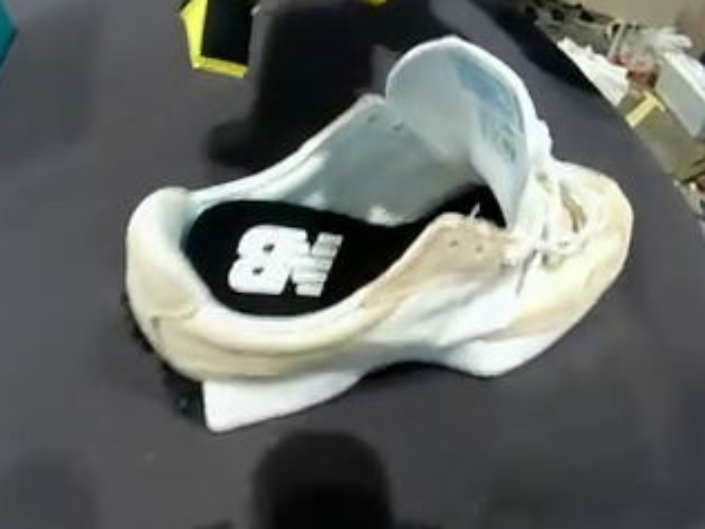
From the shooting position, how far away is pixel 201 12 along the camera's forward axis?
0.161 meters

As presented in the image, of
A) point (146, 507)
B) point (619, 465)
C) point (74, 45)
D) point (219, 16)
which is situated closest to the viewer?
point (219, 16)

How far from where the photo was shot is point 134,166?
332 millimetres

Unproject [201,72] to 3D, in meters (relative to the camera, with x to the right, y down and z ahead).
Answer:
(-0.132, -0.186, 0.401)

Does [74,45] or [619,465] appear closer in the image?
[619,465]

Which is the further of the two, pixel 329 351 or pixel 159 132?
pixel 159 132

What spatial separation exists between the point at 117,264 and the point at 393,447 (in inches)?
8.18

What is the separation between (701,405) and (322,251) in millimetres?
275

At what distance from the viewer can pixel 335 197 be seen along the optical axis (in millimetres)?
224

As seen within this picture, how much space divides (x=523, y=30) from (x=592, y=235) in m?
0.388

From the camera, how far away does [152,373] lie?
24.4cm

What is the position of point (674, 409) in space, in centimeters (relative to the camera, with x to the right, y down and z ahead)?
(21.7, 7.9, 25.0)

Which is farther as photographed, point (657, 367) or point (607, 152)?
point (607, 152)

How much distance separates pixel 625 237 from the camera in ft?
0.812

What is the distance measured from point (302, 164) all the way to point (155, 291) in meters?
0.088

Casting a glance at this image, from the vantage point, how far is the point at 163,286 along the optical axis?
0.154 m

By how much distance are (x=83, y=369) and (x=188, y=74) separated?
28.7 cm

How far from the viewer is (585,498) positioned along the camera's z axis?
0.218 metres

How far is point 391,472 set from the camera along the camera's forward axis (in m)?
0.223

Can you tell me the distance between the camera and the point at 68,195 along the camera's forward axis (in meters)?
0.317

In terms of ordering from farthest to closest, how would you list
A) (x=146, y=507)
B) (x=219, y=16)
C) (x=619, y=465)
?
1. (x=619, y=465)
2. (x=146, y=507)
3. (x=219, y=16)

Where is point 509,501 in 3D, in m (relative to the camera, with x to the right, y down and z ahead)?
(0.086, 0.119, 0.217)

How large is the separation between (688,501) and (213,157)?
404 millimetres
